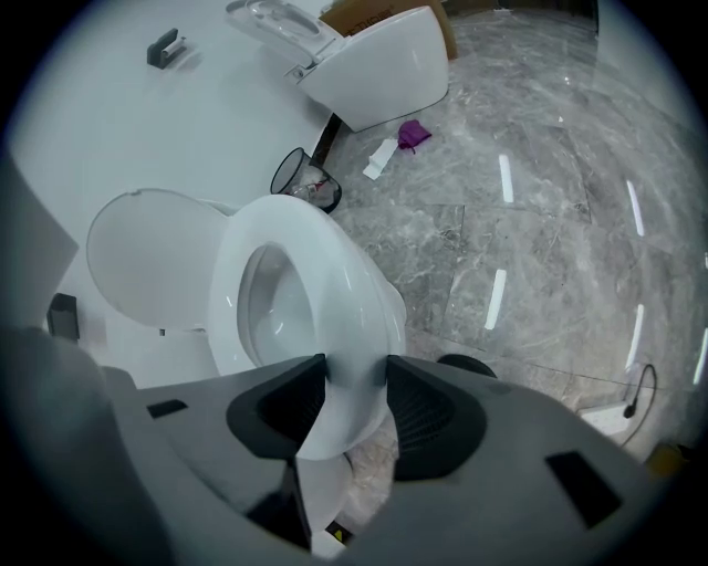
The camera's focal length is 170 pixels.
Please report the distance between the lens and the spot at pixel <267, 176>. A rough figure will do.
71 cm
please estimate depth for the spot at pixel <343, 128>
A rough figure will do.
90 cm
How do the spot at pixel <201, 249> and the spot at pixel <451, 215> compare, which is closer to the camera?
The spot at pixel <201, 249>
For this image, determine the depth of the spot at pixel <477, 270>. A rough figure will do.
39 cm
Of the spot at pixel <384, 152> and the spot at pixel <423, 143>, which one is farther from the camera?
The spot at pixel <384, 152>
